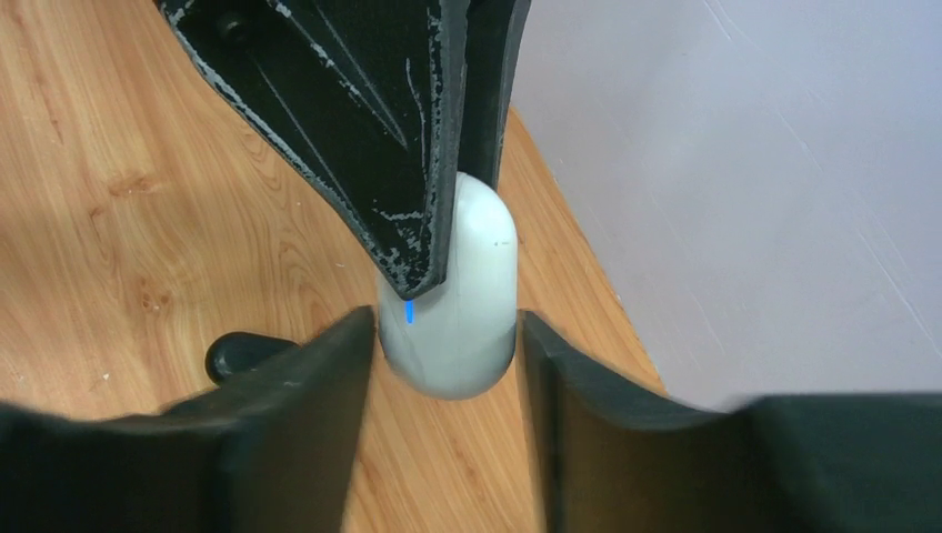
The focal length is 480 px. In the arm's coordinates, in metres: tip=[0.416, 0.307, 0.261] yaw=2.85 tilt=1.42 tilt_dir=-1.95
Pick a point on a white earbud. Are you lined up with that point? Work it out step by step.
White earbud: at (449, 330)
Spot straight below the gripper: (447, 321)
Gap right in the picture ~ -0.009 m
Gap up in the picture ~ -0.011 m
Picture right, in the arm's axes = (cos(yaw), sin(yaw)) = (cos(2.85), sin(2.85)) = (-0.958, 0.287)
Picture up, in the arm's axes = (-sin(yaw), cos(yaw)) = (-0.287, -0.958)
Move = gap right * picture right + gap up * picture up = -0.009 * (-0.958, 0.287) + (-0.011) * (-0.287, -0.958) = (0.012, 0.008) m
Target = tip + move = (0.416, 0.307) + (0.012, 0.008) = (0.428, 0.315) m
Length of the move = sqrt(0.012**2 + 0.008**2) = 0.014 m
Lined up (within 0.02 m)? 0.014 < 0.02, so yes
